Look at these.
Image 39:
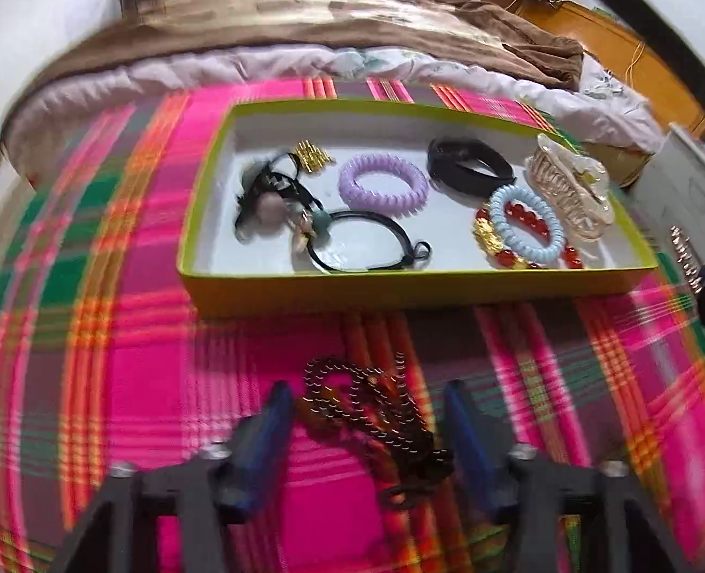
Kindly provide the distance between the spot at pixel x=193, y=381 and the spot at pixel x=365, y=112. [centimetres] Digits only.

20.1

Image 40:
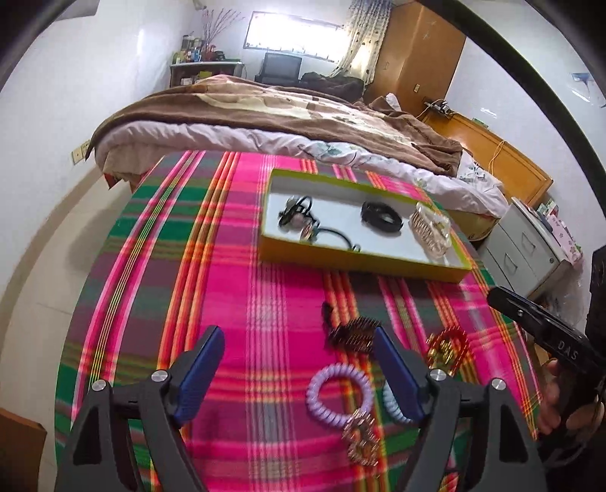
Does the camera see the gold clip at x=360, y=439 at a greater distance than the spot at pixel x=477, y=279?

No.

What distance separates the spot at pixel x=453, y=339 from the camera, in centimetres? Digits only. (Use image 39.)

14.8

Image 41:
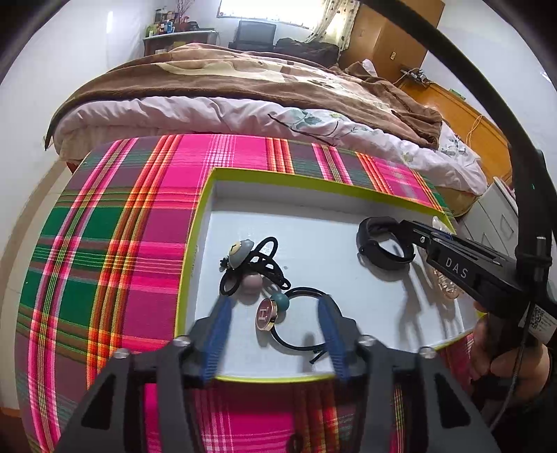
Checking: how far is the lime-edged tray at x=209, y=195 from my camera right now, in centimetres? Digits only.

15.9

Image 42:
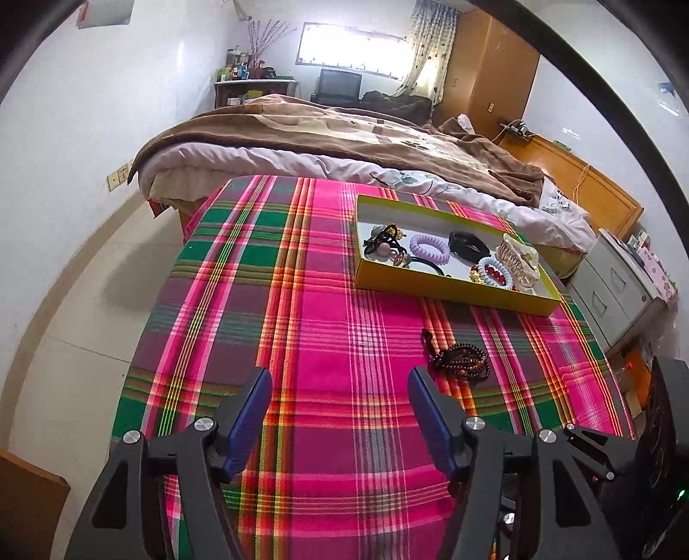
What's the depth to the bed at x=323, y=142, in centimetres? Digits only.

74.9

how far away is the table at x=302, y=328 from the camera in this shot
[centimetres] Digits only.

21.2

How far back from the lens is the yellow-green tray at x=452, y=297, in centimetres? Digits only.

25.8

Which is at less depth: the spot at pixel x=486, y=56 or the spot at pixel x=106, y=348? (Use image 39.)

spot at pixel x=106, y=348

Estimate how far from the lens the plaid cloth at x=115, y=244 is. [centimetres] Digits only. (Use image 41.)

14.0

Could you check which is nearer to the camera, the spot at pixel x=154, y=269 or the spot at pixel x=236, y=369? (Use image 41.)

spot at pixel x=236, y=369

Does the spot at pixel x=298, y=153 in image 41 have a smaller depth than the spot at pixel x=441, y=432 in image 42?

No.

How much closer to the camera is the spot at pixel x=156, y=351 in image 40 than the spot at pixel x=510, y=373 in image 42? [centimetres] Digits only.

6.6

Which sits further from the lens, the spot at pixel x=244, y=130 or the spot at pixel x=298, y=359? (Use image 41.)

spot at pixel x=244, y=130

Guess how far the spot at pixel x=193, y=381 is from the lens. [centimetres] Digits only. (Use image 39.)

12.3

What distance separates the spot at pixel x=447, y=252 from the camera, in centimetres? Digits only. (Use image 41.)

11.4

